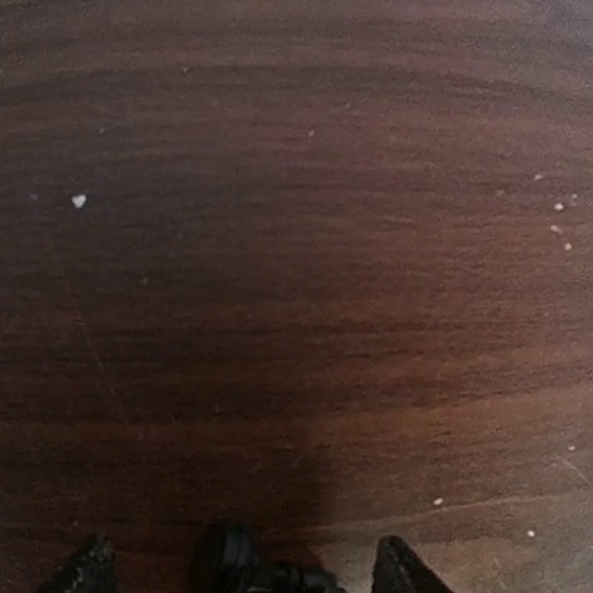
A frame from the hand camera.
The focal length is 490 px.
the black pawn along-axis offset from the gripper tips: 6 millimetres
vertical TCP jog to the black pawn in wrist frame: 10 millimetres down
